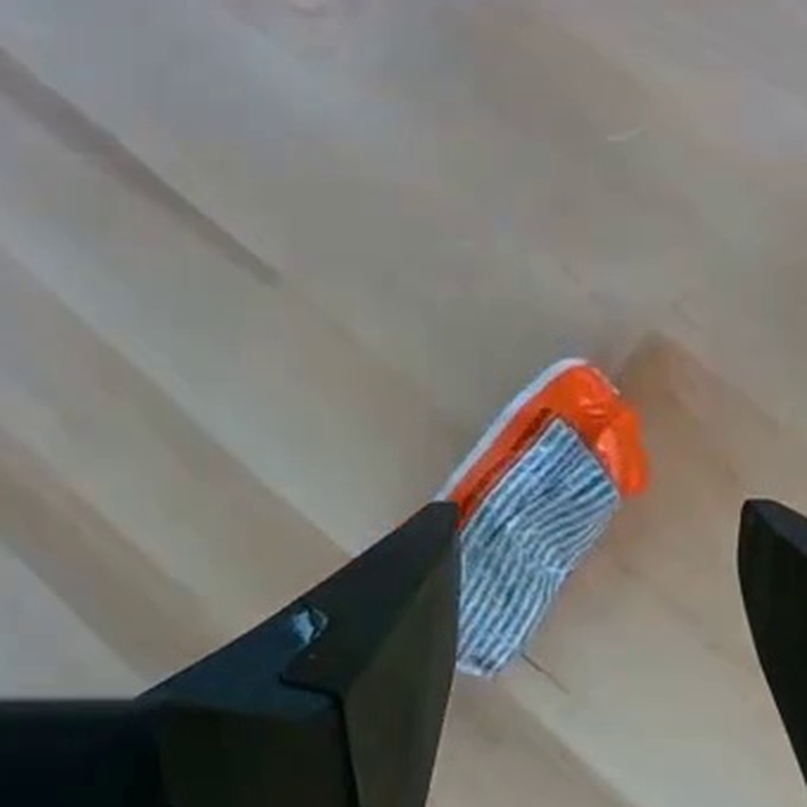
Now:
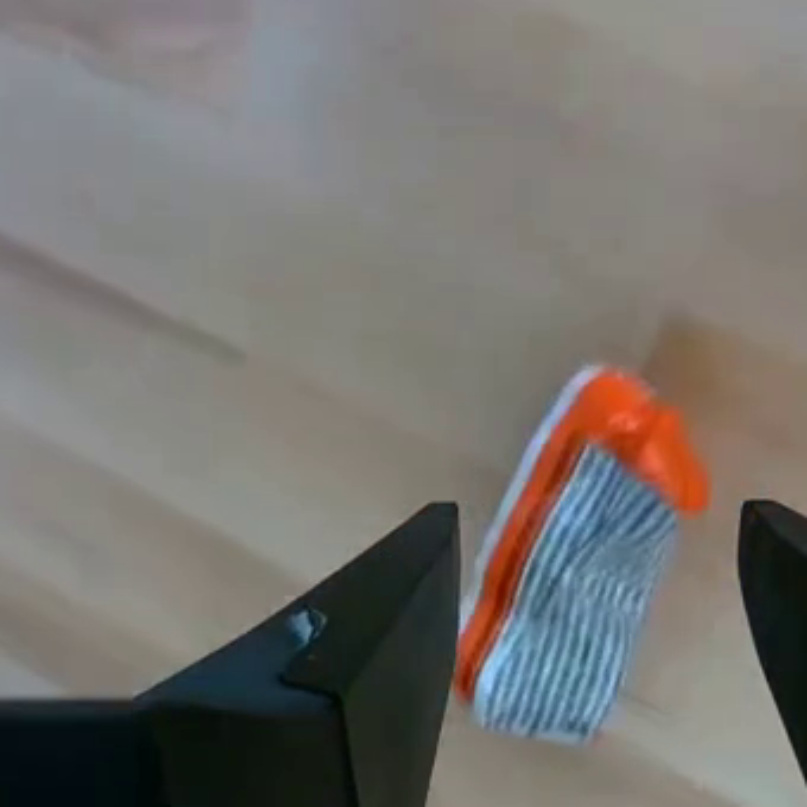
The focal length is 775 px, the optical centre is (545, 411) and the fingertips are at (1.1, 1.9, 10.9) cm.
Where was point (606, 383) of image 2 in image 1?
[582, 373]
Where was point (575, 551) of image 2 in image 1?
[523, 506]
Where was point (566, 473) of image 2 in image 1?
[533, 437]
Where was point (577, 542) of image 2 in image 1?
[527, 498]
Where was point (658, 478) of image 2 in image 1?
[609, 459]
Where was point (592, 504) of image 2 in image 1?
[548, 468]
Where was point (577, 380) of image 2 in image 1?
[558, 366]
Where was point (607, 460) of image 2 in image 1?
[570, 434]
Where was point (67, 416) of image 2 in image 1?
[93, 291]
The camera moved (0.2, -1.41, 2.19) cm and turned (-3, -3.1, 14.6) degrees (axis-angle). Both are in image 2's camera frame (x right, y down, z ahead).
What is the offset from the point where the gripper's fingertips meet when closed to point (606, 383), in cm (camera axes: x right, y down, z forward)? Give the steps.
Same point in image 1: (582, 373)
Lens distortion: small
Without the rotation = (582, 373) rotated by (3, 3.1, -14.6) degrees = (608, 319)
Shift in y = 319 - 383 = -64 px
Pixels from centre = 319 - 411 = -92 px
Depth = (focal length * move down - pixels from centre * move ahead) / shift = (775 * (-1.41) - (-92) * 2.19) / (-64) = (-1092.75 - (-201.48)) / (-64) = -891.27 / (-64) = 13.9 cm
Right of the camera = (x - centre x) * depth / focal length = (606 - 545) * 13.9 / 775 = 1.1 cm
Down from the camera = (y - centre y) * depth / focal length = (383 - 411) * 13.9 / 775 = -0.5 cm
From the fingertips = (right, down, depth) - fingertips = (1.1, -0.5, 13.9) - (1.1, 1.9, 10.9) = (0.0, -2.4, 3.0) cm
Is that point where the fingertips would close? no
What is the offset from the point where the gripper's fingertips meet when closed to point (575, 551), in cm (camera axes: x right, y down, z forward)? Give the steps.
Same point in image 1: (523, 506)
Lens distortion: small
Without the rotation = (523, 506) rotated by (3, 3.1, -14.6) degrees = (584, 463)
Shift in y = 463 - 551 = -88 px
Pixels from centre = 463 - 411 = 52 px
Depth = (focal length * move down - pixels from centre * move ahead) / shift = (775 * (-1.41) - 52 * 2.19) / (-88) = (-1092.75 - 113.88) / (-88) = -1206.63 / (-88) = 13.7 cm
Right of the camera = (x - centre x) * depth / focal length = (575 - 545) * 13.7 / 775 = 0.5 cm
Down from the camera = (y - centre y) * depth / focal length = (551 - 411) * 13.7 / 775 = 2.5 cm
From the fingertips = (right, down, depth) - fingertips = (0.5, 2.5, 13.7) - (1.1, 1.9, 10.9) = (-0.6, 0.6, 2.8) cm
Is that point where the fingertips would close? no
